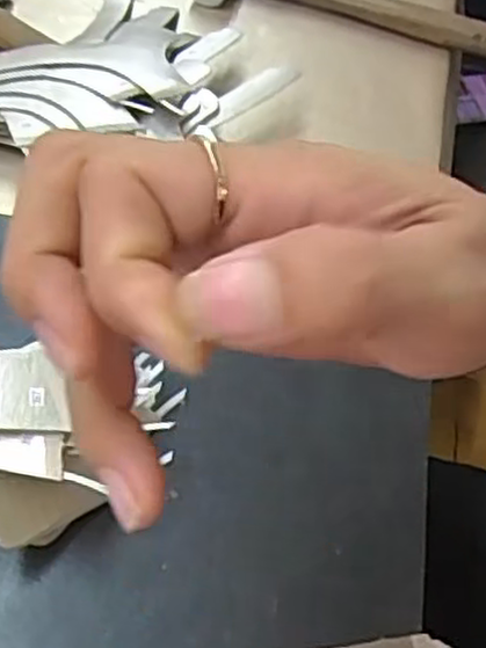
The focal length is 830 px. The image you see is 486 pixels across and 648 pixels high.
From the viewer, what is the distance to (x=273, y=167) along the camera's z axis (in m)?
0.155

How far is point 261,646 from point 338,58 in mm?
378

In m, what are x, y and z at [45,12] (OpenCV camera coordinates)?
(-0.136, -0.215, 0.554)

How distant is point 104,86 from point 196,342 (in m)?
0.339

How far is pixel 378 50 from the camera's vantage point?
0.553 metres

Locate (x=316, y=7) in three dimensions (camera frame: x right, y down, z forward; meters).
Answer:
(0.051, -0.224, 0.570)

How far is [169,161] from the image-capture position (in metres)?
0.149

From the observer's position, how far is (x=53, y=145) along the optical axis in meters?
0.161

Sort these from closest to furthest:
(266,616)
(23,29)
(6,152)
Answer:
(266,616)
(6,152)
(23,29)

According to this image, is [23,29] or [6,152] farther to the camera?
[23,29]

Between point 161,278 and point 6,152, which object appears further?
point 6,152

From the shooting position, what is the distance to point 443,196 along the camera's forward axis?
0.163 metres

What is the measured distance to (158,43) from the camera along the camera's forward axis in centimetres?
48.8

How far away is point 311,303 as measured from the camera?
0.141 metres

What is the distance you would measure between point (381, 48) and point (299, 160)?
0.436m

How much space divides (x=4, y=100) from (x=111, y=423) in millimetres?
331

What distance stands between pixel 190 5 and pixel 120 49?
117 millimetres

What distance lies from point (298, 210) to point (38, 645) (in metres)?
0.225

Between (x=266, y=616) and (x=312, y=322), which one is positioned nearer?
(x=312, y=322)

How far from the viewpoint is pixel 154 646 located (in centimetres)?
31.0

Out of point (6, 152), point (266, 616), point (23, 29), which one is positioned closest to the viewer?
point (266, 616)

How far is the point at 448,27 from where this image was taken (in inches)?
21.44

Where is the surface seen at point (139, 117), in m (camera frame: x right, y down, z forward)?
(-0.056, -0.112, 0.440)
